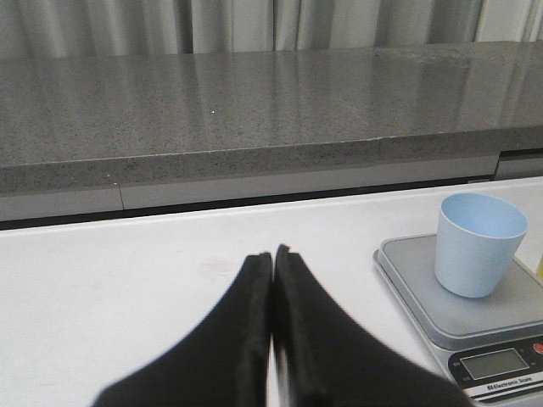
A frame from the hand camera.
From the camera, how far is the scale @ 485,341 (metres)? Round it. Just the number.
0.37
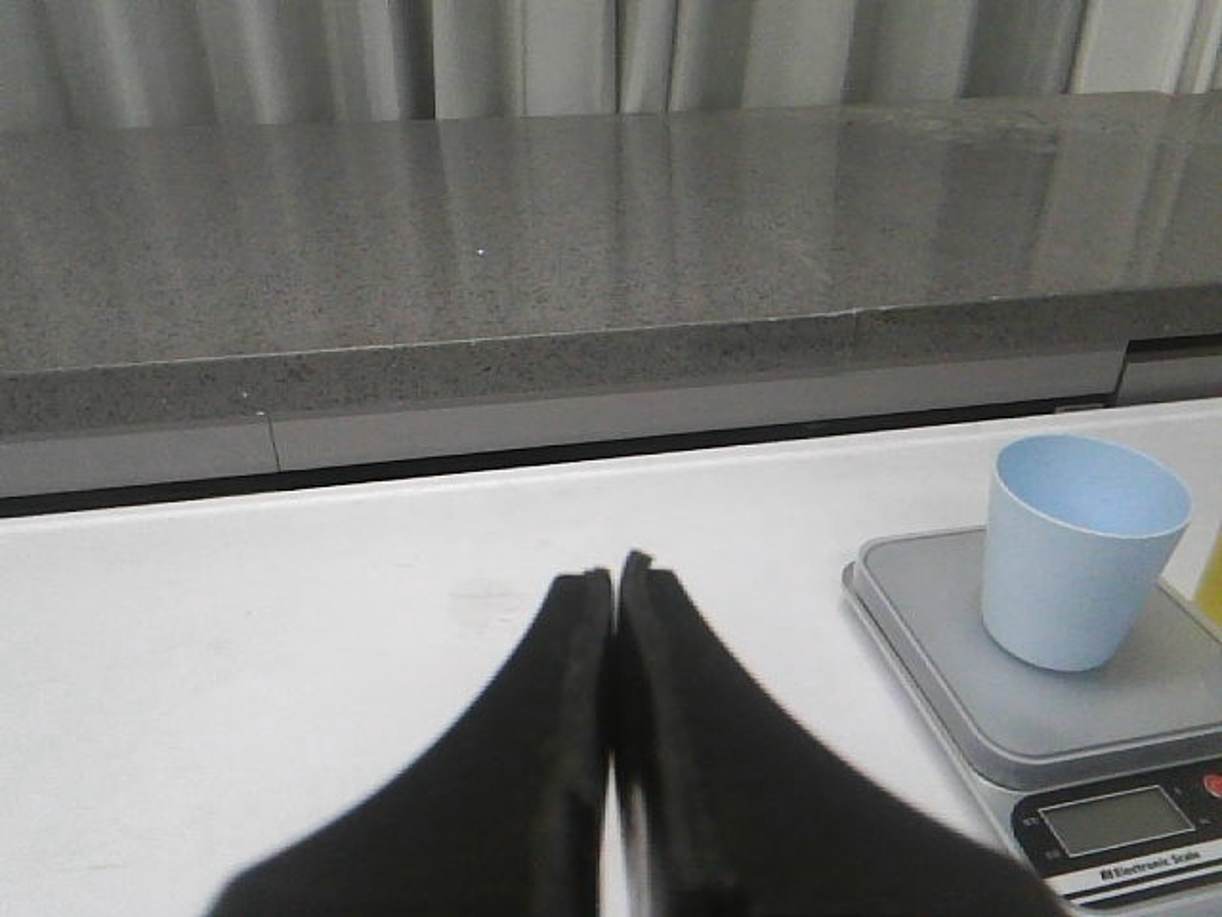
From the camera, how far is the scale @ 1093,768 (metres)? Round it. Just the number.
0.37
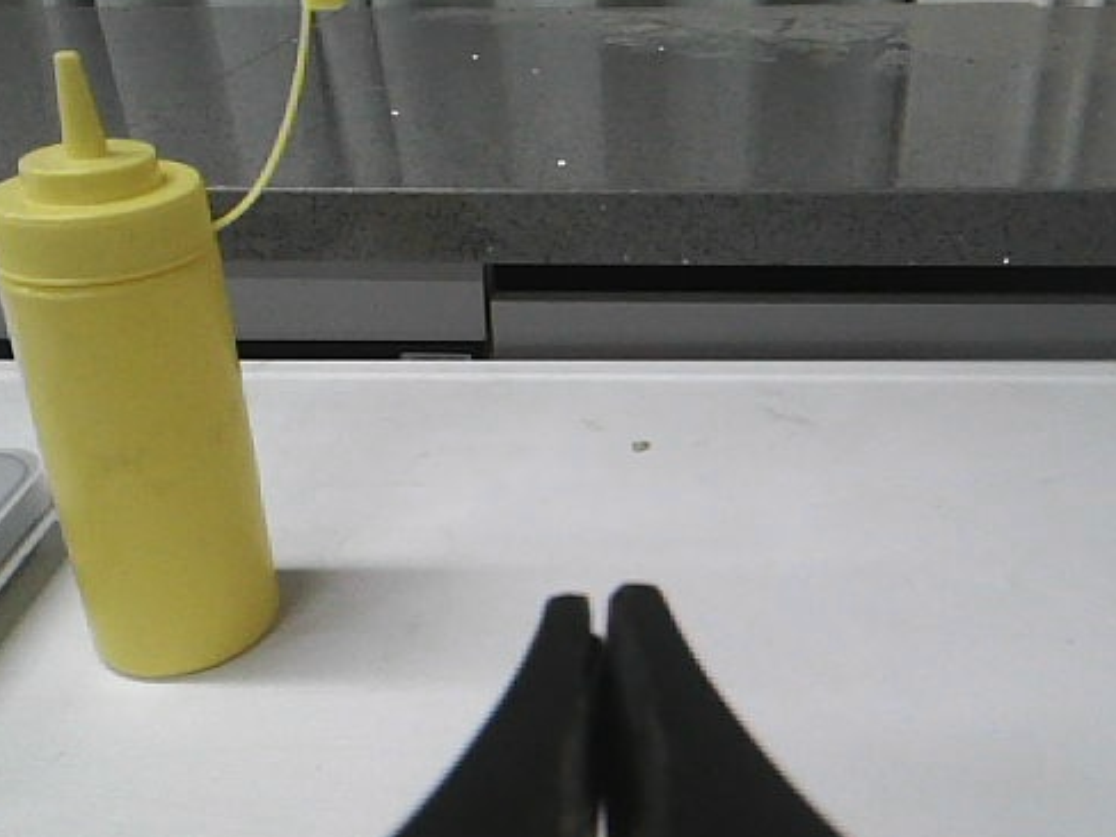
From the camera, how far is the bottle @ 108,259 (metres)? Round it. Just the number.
0.32
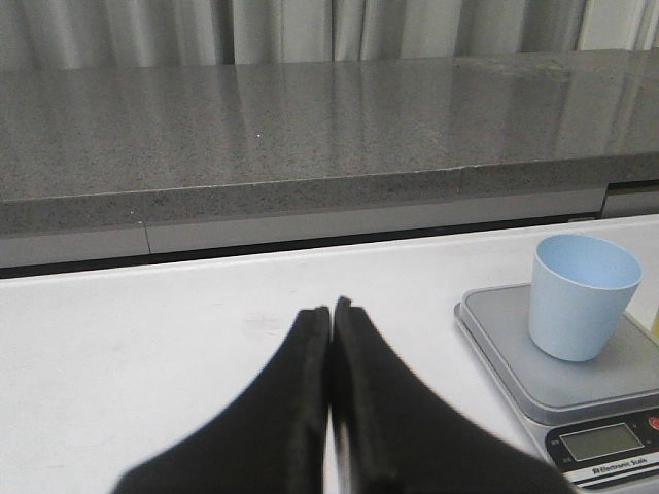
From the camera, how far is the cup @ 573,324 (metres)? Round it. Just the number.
0.38
